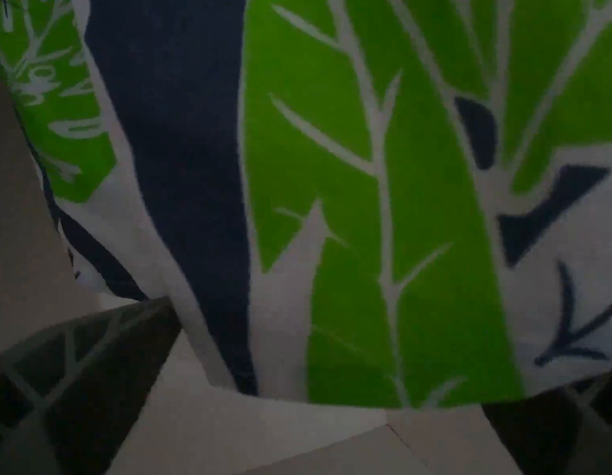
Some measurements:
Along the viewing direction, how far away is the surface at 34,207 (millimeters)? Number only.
393
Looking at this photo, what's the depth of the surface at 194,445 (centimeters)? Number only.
45.0
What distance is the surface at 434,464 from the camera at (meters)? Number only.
0.394
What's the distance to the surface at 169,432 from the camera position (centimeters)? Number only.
44.2
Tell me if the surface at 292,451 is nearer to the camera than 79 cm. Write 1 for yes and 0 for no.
1
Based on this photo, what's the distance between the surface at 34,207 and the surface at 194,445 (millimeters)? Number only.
321
